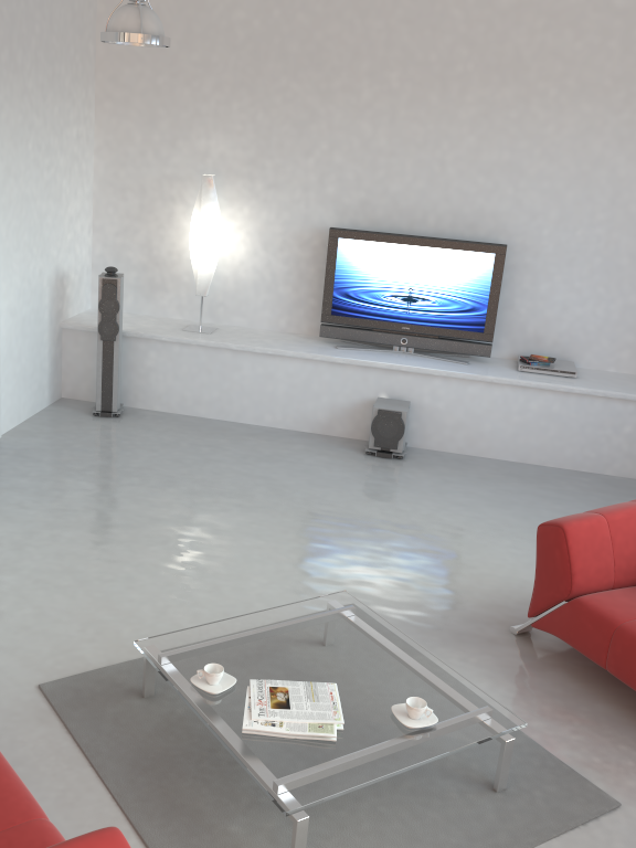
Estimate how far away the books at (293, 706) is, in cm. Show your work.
Endpoints: (244, 708), (343, 717)
True size ≈ 37.4 cm
Size in the image = √((343 − 244)² + (717 − 708)²) = 99 px
Focal length ≈ 980 px
Depth = focal length × true size ÷ size in the image = 980 × 37.4 ÷ 99 = 370.2 cm
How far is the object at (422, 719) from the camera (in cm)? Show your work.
Endpoints: (394, 718), (437, 716)
True size ≈ 16.1 cm
Size in the image = √((437 − 394)² + (718 − 716)²) = 43 px
Depth = focal length × true size ÷ size in the image = 980 × 16.1 ÷ 43 = 366.9 cm
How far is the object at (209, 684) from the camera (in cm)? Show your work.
Endpoints: (198, 669), (225, 693)
True size ≈ 14.1 cm
Size in the image = √((225 − 198)² + (693 − 669)²) = 36 px
Depth = focal length × true size ÷ size in the image = 980 × 14.1 ÷ 36 = 383.8 cm
